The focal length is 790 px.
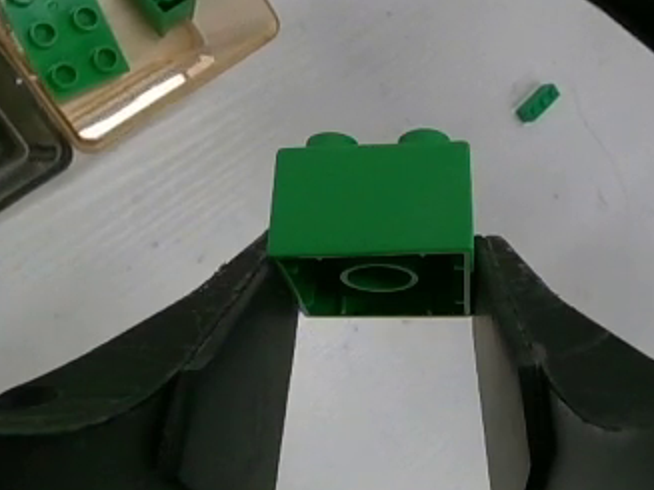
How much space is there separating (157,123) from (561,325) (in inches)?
9.82

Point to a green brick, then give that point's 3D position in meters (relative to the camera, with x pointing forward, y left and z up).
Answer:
(369, 235), at (0.123, -0.007, 0.002)

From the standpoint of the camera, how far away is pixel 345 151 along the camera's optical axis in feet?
0.42

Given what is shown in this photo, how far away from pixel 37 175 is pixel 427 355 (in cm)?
21.3

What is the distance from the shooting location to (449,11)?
372 mm

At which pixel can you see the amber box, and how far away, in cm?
(231, 13), 29.1 cm

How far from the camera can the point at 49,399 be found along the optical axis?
7.9cm

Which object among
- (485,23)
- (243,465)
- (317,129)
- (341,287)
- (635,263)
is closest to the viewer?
(243,465)

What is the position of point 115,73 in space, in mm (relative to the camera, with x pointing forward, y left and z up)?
(297, 79, 65)

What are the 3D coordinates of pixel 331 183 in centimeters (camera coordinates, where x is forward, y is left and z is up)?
(12.8, -0.1, 1.0)

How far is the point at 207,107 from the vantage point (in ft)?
1.07

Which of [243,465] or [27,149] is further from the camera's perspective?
[27,149]

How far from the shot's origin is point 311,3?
0.34 m

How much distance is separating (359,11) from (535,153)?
125 millimetres

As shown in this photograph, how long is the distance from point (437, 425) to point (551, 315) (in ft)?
1.01

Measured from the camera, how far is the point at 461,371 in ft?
1.31

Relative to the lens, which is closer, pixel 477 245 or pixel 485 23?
pixel 477 245

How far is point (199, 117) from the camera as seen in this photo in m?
0.33

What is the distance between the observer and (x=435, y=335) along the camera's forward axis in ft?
1.27
